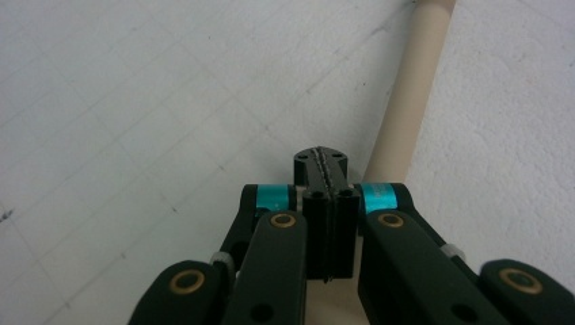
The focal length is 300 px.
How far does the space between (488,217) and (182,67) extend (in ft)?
0.46

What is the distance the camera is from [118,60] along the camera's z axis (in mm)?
133

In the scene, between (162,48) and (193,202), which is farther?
(162,48)

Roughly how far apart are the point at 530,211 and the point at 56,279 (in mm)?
178

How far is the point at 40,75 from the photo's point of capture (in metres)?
0.13

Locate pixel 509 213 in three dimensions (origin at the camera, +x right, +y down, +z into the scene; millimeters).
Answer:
(83, 19, 110)

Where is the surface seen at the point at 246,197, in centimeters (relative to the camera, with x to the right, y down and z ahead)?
(-1.1, 0.9, 7.7)

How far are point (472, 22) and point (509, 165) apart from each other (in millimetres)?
68

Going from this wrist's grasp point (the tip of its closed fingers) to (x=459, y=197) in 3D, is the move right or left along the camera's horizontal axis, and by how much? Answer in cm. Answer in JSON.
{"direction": "right", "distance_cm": 5.7}

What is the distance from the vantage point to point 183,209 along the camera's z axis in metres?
0.11

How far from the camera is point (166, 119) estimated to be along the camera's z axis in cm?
12.4

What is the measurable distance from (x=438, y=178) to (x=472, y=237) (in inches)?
0.97

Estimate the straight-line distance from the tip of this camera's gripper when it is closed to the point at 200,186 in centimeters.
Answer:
4.3

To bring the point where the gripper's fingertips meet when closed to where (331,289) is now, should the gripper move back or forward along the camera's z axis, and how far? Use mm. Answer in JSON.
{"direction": "back", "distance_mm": 26}

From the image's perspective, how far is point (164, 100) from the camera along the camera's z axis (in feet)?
0.41

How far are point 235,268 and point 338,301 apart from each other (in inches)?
1.41

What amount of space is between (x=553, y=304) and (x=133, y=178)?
126 millimetres

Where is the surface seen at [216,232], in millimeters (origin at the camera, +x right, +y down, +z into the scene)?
(-27, 26, 111)

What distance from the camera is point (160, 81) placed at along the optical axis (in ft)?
0.42

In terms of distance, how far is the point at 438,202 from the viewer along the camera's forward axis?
112 millimetres

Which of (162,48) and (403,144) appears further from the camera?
(162,48)

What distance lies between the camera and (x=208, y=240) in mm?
110

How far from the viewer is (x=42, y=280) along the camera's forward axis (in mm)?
107

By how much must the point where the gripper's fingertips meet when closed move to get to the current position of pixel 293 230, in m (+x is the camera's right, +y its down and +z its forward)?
(-0.008, 0.008, -0.049)

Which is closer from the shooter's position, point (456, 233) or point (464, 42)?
point (456, 233)
